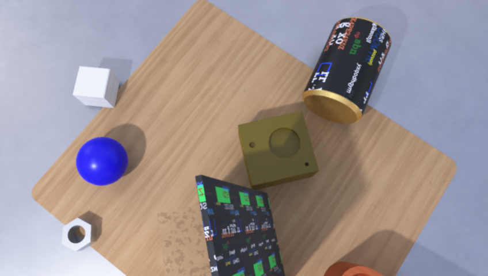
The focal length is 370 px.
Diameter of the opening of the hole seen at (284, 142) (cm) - 3.6 cm
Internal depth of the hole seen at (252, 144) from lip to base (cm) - 0.3 cm
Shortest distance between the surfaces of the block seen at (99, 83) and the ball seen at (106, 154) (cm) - 4.7 cm
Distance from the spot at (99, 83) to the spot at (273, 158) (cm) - 22.8 cm
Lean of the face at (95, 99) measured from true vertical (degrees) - 2°
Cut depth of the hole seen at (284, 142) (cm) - 0.5 cm
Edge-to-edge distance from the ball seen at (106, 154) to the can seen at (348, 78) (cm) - 21.9 cm
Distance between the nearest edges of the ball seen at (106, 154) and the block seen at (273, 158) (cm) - 13.4 cm
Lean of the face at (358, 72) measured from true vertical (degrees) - 74°
